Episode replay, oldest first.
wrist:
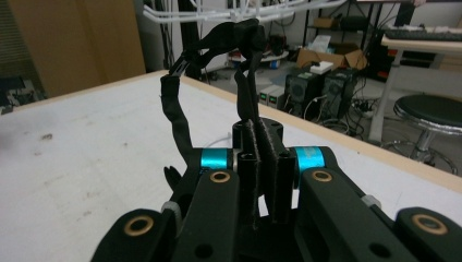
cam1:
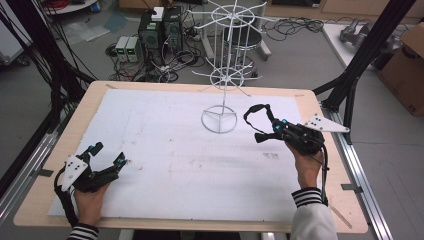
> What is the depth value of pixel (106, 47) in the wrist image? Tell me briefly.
6.0 feet or so.
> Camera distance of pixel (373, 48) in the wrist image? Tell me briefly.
8.0 feet.
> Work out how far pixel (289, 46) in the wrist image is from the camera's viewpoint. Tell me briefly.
About 10.4 feet.
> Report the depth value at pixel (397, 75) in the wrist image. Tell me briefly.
Looks like 4.9 feet.
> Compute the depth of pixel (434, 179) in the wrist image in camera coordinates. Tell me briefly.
It's about 1.1 feet away.
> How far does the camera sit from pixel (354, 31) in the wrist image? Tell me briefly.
Estimated at 8.6 feet.
